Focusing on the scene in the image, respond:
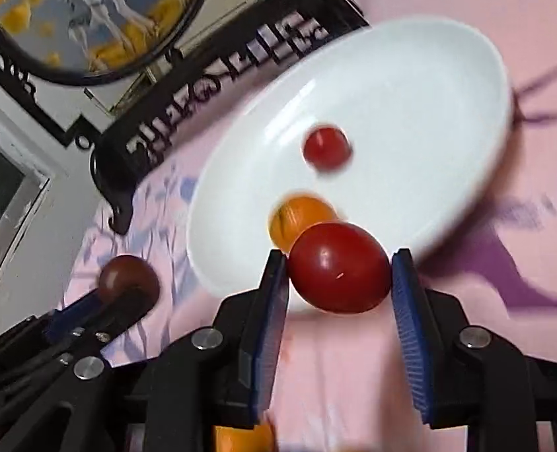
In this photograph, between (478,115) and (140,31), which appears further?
(140,31)

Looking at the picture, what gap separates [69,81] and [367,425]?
461 mm

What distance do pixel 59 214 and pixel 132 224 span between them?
3.153 feet

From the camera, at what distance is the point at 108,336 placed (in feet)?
0.63

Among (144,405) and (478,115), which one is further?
(478,115)

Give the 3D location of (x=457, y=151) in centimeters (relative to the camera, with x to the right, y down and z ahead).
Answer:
(10.5, -4.2, 22.0)

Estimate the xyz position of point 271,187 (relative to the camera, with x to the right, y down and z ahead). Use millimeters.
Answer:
(-6, -31, 330)

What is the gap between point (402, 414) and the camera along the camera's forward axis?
16.9 cm

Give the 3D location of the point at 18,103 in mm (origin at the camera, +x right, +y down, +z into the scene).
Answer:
(-348, -140, 437)

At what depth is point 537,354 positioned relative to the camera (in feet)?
0.47

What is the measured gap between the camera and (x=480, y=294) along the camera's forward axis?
17.5 cm

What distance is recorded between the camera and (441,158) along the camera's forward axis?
8.96 inches

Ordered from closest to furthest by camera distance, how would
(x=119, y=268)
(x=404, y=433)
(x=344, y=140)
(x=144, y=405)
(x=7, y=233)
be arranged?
1. (x=144, y=405)
2. (x=404, y=433)
3. (x=119, y=268)
4. (x=344, y=140)
5. (x=7, y=233)

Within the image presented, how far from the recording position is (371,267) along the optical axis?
121 mm

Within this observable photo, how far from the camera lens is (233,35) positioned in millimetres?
403

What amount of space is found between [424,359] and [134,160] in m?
0.51

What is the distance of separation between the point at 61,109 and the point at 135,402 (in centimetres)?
145.7

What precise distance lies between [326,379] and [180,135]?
393 millimetres

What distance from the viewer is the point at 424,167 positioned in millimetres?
235

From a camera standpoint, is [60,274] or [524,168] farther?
[60,274]

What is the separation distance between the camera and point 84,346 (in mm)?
178

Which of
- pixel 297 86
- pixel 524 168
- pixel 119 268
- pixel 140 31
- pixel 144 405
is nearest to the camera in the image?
pixel 144 405

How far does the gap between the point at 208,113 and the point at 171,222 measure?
16.9 cm
